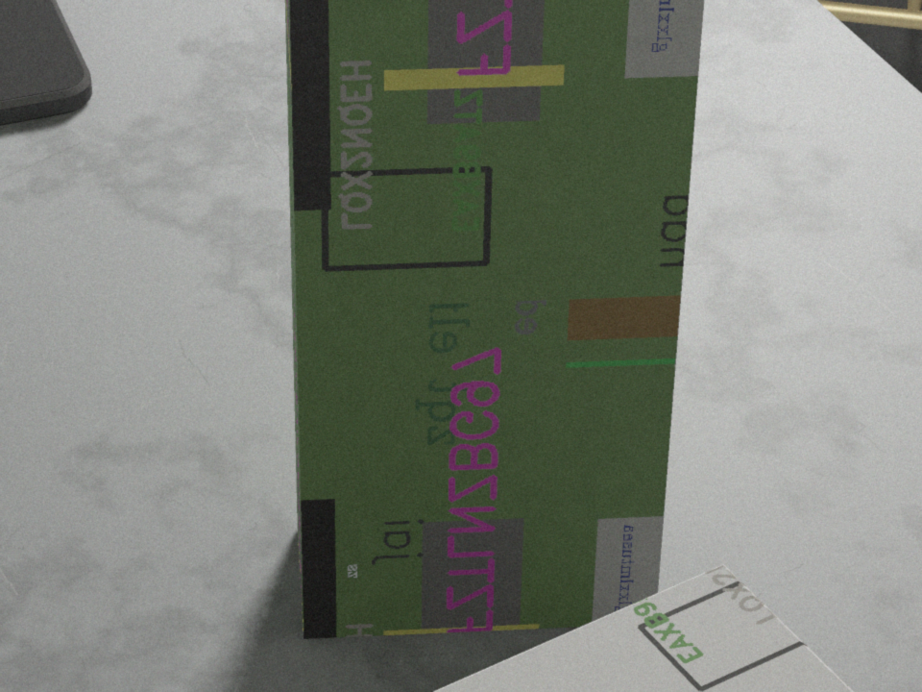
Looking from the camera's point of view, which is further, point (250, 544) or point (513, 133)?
point (250, 544)

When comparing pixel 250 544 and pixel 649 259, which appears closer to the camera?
pixel 649 259

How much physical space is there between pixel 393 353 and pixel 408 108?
6.4 cm

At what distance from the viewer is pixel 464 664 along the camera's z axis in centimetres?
69.3

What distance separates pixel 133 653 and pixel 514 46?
183mm

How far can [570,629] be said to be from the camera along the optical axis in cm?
70.3

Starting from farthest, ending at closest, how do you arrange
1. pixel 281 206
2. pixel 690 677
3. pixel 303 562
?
1. pixel 281 206
2. pixel 303 562
3. pixel 690 677

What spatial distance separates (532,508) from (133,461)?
0.120 meters

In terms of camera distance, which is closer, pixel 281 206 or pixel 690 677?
pixel 690 677

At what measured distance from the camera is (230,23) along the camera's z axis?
90.6 cm

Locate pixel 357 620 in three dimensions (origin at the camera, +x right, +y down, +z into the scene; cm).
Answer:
(-2.4, 6.4, 69.5)

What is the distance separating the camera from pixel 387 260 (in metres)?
0.631

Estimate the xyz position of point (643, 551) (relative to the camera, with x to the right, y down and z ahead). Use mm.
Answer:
(42, 47, 689)

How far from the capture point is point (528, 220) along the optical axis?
0.627 metres

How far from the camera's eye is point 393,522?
2.222 ft

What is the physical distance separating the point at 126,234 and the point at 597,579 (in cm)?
19.7

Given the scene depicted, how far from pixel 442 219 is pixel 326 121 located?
0.115 ft

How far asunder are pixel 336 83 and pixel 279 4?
0.319 metres

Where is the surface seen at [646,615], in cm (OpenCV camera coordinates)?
(2.5, 3.6, 40.3)

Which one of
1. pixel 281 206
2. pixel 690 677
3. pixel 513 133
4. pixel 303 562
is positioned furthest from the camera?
pixel 281 206

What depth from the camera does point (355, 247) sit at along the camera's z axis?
2.061 ft

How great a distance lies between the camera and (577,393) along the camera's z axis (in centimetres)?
65.8

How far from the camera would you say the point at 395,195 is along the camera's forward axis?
2.036ft
